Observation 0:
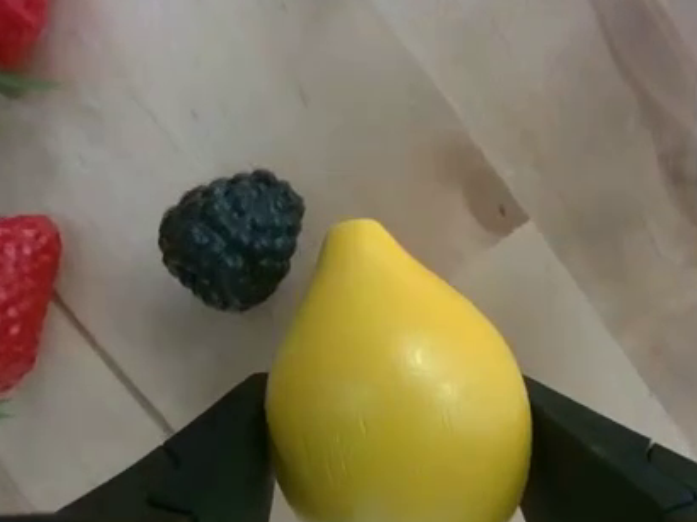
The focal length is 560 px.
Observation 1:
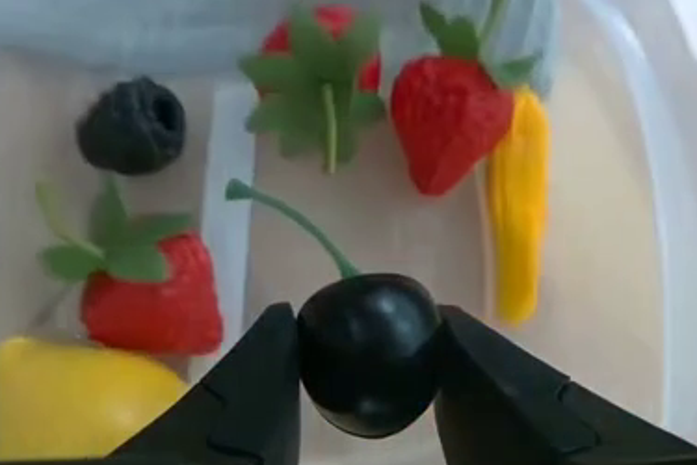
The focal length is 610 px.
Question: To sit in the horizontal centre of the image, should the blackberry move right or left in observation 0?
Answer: Right

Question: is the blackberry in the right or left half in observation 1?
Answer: Left

